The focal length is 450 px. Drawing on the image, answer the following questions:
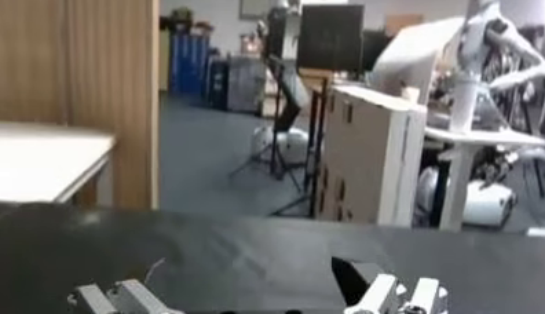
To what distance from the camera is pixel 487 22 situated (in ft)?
9.15

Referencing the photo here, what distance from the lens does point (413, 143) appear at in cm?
139.7

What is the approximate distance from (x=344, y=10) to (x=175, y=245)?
1.91 meters

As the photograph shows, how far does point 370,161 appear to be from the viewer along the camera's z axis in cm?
151.8

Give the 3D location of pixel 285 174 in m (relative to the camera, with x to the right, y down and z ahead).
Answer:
(0.096, 0.141, 3.732)

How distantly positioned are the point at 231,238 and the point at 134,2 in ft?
2.51

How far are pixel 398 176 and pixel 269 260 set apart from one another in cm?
94.6

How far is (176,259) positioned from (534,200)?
3726 millimetres

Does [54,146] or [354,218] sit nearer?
[54,146]

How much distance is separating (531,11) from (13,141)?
7907mm

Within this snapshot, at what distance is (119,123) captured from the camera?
1200 millimetres

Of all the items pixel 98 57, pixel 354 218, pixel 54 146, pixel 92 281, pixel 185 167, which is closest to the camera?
pixel 92 281

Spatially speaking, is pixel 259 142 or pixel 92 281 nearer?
pixel 92 281

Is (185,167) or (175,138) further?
(175,138)

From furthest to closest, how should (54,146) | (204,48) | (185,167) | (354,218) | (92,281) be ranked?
(204,48)
(185,167)
(354,218)
(54,146)
(92,281)

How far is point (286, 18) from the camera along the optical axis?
315.8 centimetres

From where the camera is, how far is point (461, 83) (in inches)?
57.23

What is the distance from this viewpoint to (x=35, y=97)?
1.37 metres

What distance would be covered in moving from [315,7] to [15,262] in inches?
80.80

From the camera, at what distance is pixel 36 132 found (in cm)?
110.6

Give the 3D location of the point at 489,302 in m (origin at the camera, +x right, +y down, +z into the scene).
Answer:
(0.236, 0.159, 0.514)

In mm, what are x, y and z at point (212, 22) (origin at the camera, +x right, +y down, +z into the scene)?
(-945, -2081, 6991)

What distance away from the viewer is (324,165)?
2096 mm
